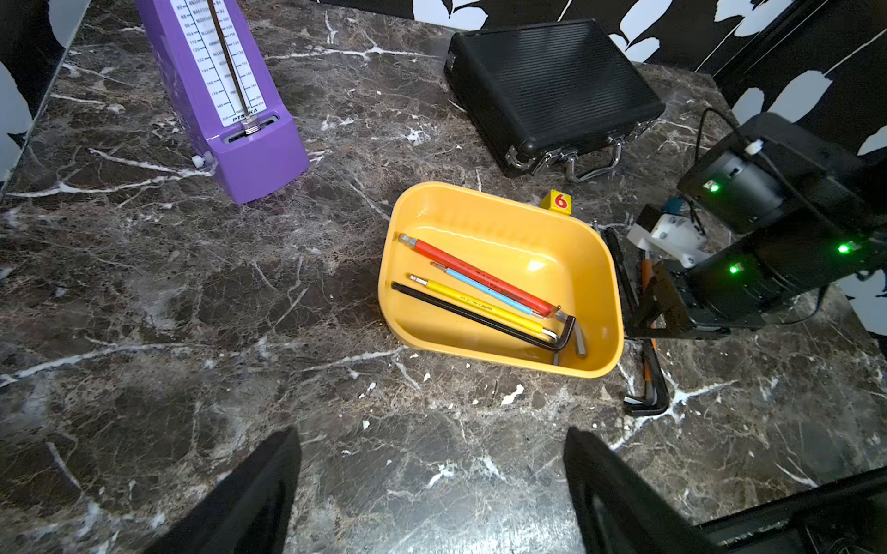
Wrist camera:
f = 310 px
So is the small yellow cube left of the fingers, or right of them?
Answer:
Right.
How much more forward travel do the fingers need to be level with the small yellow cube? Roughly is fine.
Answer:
~33 cm.
